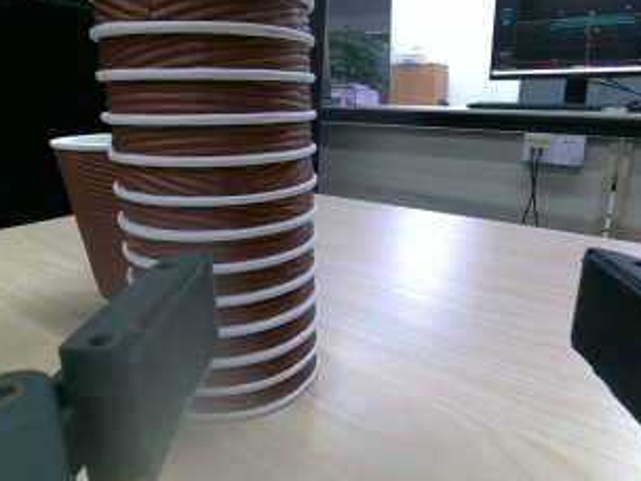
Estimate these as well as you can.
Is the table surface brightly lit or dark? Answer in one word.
Bright
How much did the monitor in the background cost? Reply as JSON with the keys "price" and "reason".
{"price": null, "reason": "The photo does not show what the monitor cost, so I can't tell."}
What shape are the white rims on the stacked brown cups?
Round, like rings
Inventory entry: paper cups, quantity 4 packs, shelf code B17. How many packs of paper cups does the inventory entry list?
The entry lists 4 packs of paper cups.
Work out how far point (361, 273) is from the socket at (555, 150). Round it.
around 119 centimetres
